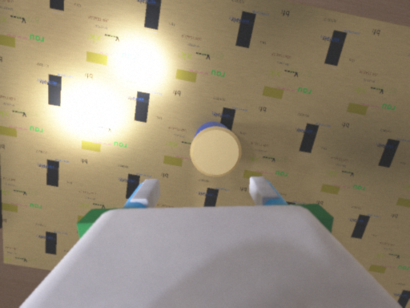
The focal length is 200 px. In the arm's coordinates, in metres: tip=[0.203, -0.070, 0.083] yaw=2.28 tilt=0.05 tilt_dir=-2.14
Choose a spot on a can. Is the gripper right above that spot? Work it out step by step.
Can: pixel (215, 150)
Going straight down, the gripper lands at: (205, 152)
Gap right in the image ≈ 0.013 m
Gap up in the image ≈ 0.002 m
Image right, in the arm's axes = (cos(yaw), sin(yaw)) = (cos(2.28), sin(2.28)) = (-0.651, 0.759)
Image up, in the arm's axes = (-sin(yaw), cos(yaw)) = (-0.759, -0.651)
Move = gap right * image right + gap up * image up = 0.013 * (-0.651, 0.759) + 0.002 * (-0.759, -0.651) = (-0.010, 0.009) m
New position = tip + move = (0.203, -0.070) + (-0.010, 0.009) = (0.193, -0.061) m
Length of the move = sqrt((-0.010)^2 + 0.009^2) = 0.013 m
Lined up (within 0.02 m)? 0.013 < 0.02, so yes
